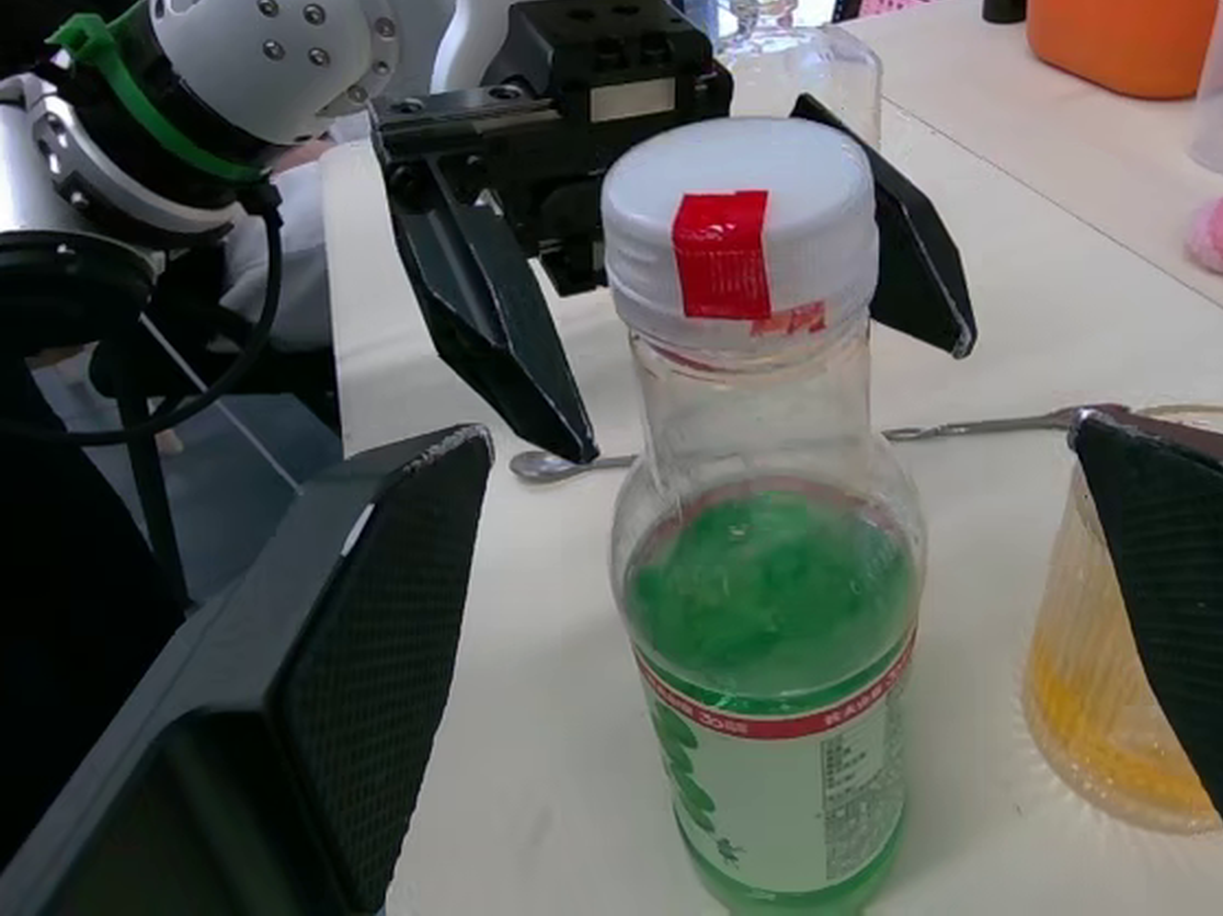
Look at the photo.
Width-wise, the white cap comes in at 1.4 inches.
